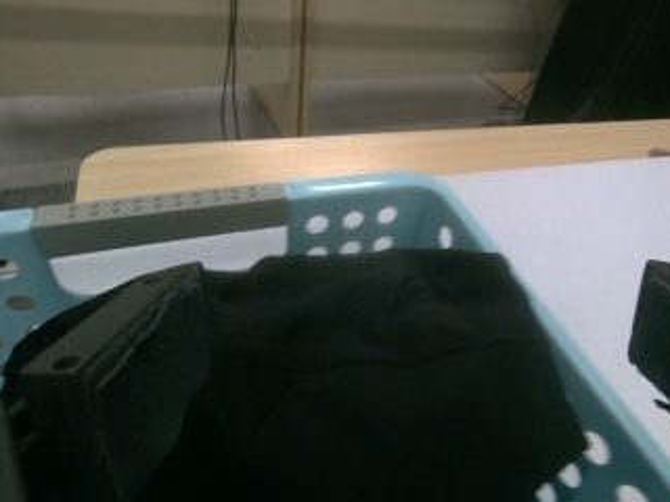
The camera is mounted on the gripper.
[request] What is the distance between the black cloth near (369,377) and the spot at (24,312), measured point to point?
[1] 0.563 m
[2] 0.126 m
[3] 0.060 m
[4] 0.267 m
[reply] [2] 0.126 m
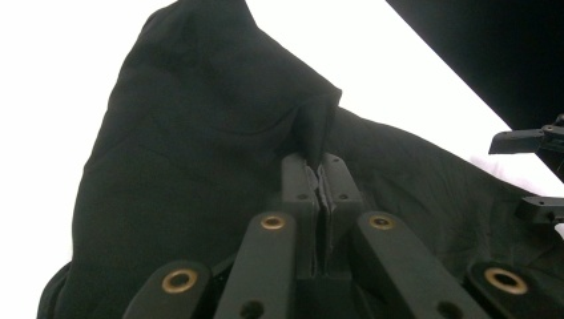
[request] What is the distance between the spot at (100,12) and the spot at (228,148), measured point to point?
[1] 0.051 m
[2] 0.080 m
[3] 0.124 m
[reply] [3] 0.124 m
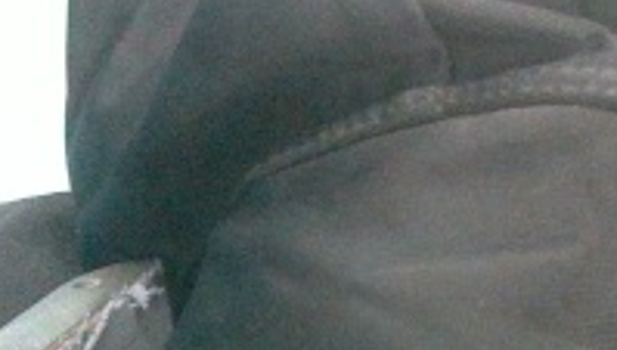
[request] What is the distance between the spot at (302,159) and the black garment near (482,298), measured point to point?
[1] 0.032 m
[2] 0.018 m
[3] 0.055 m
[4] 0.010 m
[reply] [1] 0.032 m
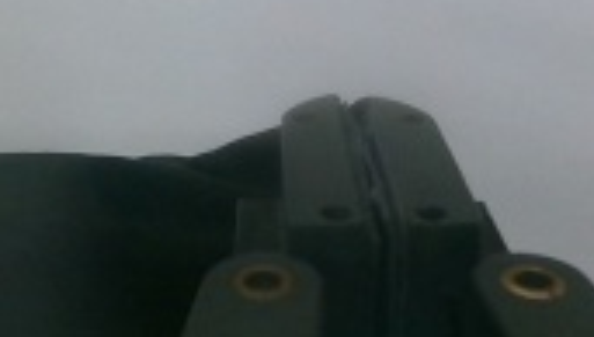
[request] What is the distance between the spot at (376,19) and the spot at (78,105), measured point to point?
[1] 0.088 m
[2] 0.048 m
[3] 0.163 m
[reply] [1] 0.088 m
